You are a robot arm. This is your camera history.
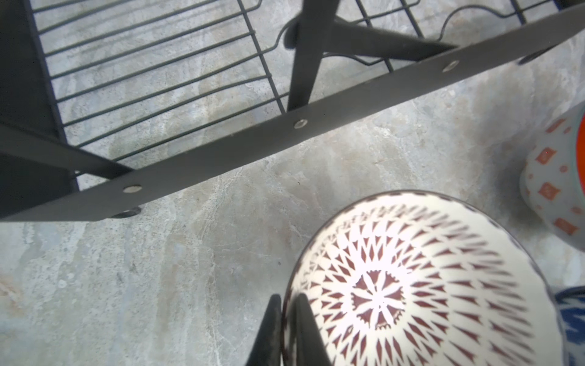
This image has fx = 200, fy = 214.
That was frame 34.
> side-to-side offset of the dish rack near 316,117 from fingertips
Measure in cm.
1.7 centimetres right
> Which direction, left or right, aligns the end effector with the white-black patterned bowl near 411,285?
right
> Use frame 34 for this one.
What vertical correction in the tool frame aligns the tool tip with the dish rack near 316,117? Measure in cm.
6.9 centimetres up
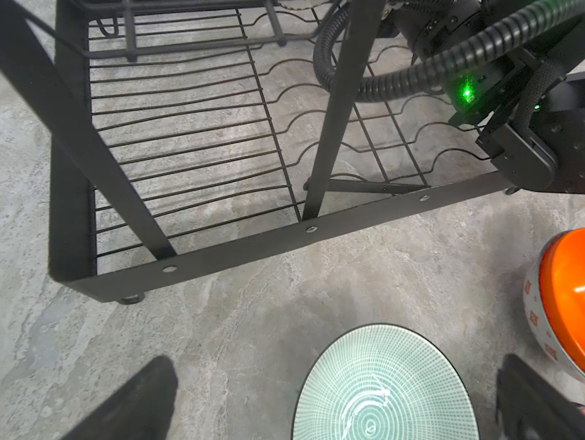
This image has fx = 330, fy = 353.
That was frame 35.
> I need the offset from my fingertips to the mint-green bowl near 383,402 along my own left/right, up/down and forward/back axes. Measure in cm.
3.5 centimetres right, 15.0 centimetres down, 8.4 centimetres forward
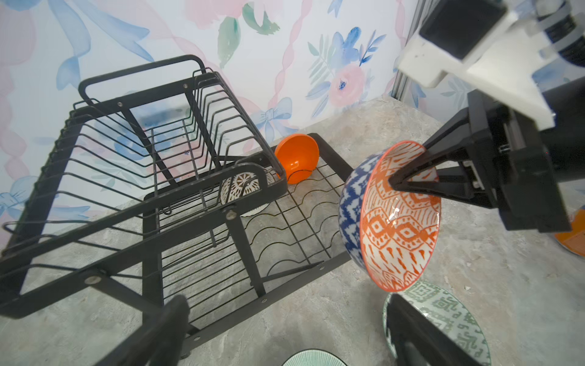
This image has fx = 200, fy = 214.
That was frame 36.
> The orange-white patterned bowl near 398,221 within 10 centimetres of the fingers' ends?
no
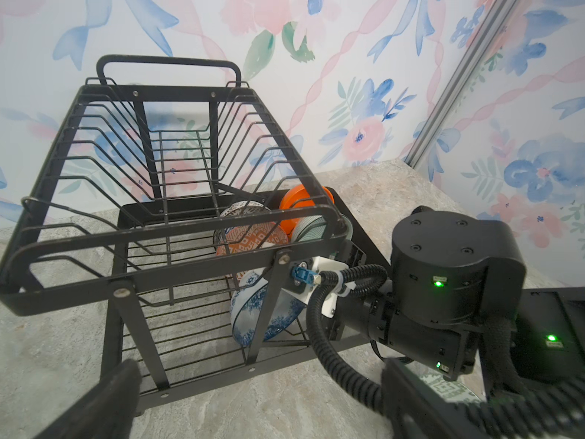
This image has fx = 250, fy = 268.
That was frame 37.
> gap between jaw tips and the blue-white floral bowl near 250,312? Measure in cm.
about 22.2 centimetres
